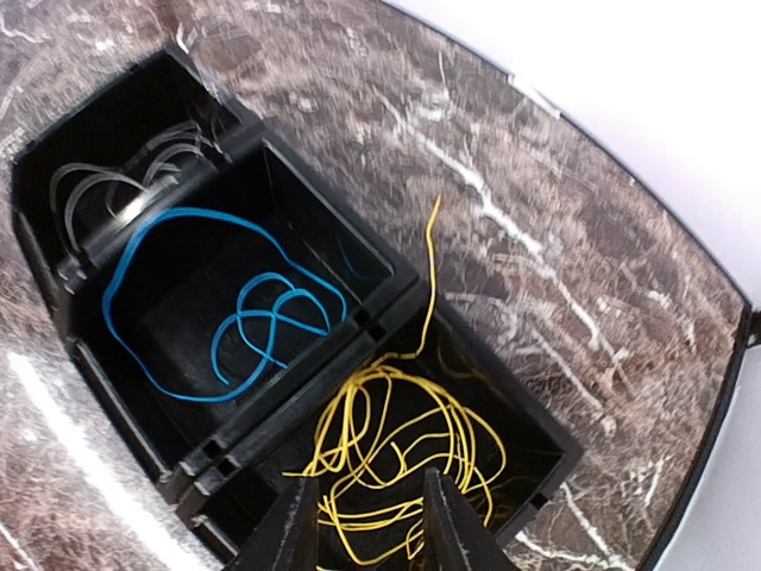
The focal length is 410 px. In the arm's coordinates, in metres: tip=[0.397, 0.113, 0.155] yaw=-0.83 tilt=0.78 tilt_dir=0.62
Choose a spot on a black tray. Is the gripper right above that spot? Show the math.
Black tray: pixel (538, 457)
Spot straight below the gripper: (343, 451)
Error right in the picture ≈ 0.097 m
Error up in the picture ≈ -0.006 m
Picture right, in the arm's axes = (cos(yaw), sin(yaw)) = (cos(-0.83), sin(-0.83)) = (0.675, -0.738)
Picture up, in the arm's axes = (-sin(yaw), cos(yaw)) = (0.738, 0.675)
Move = error right * picture right + error up * picture up = 0.097 * (0.675, -0.738) + (-0.006) * (0.738, 0.675) = (0.061, -0.076) m
Target = tip + move = (0.397, 0.113) + (0.061, -0.076) = (0.458, 0.037) m
Length of the move = sqrt(0.061^2 + (-0.076)^2) = 0.097 m
Lined up (within 0.02 m)? 0.097 >= 0.02, so no
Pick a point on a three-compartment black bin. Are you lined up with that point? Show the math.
Three-compartment black bin: pixel (140, 273)
Spot straight below the gripper: (343, 451)
Error right in the picture ≈ -0.120 m
Error up in the picture ≈ 0.093 m
Picture right, in the arm's axes = (cos(yaw), sin(yaw)) = (cos(-0.83), sin(-0.83)) = (0.675, -0.738)
Picture up, in the arm's axes = (-sin(yaw), cos(yaw)) = (0.738, 0.675)
Move = error right * picture right + error up * picture up = -0.120 * (0.675, -0.738) + 0.093 * (0.738, 0.675) = (-0.012, 0.151) m
Target = tip + move = (0.397, 0.113) + (-0.012, 0.151) = (0.385, 0.264) m
Length of the move = sqrt((-0.012)^2 + 0.151^2) = 0.151 m
Lined up (within 0.02 m)? 0.151 >= 0.02, so no
